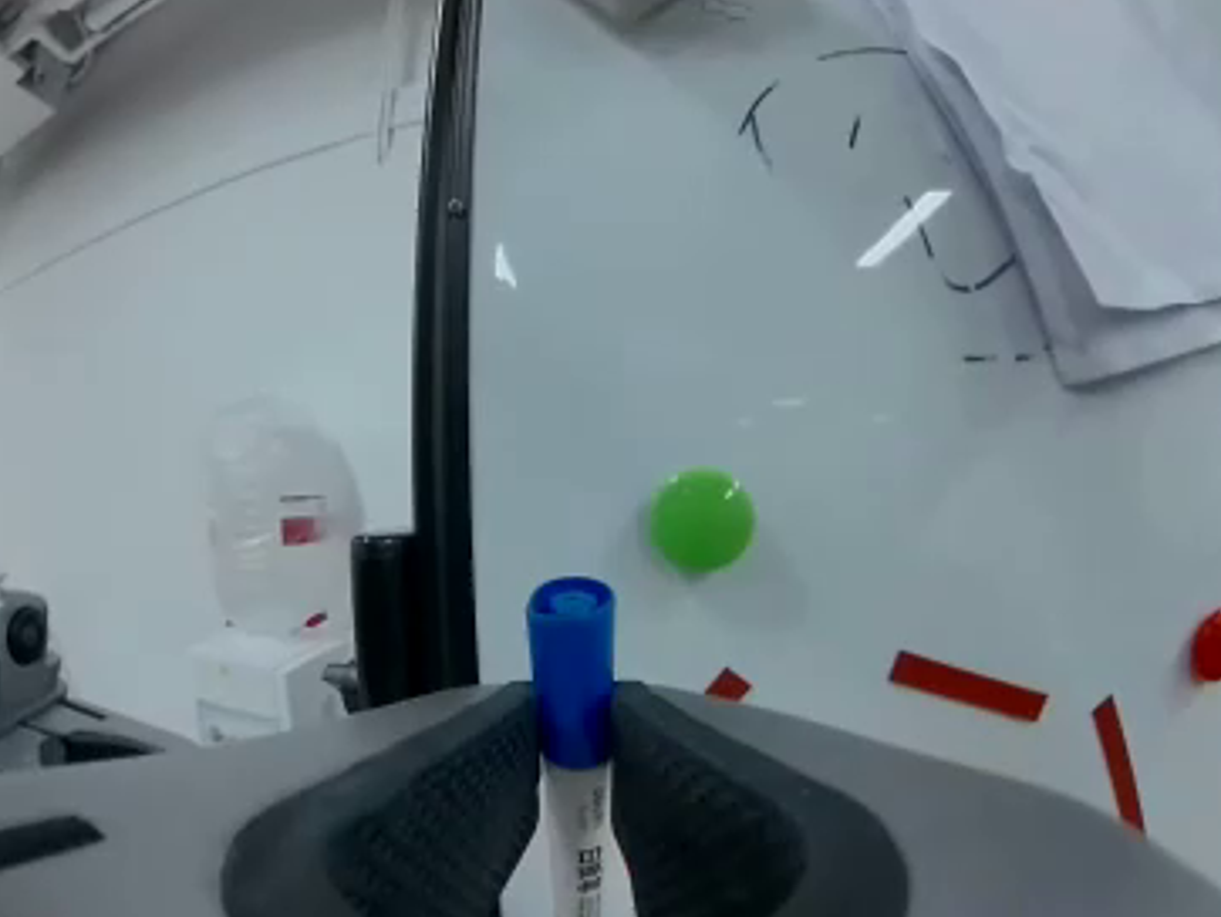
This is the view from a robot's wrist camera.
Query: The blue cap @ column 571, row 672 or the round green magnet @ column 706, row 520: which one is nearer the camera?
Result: the blue cap
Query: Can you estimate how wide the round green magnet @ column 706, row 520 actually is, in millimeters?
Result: 30 mm
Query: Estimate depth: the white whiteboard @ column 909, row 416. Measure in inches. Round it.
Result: 6 in
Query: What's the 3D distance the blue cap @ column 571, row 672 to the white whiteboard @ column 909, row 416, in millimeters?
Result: 125 mm
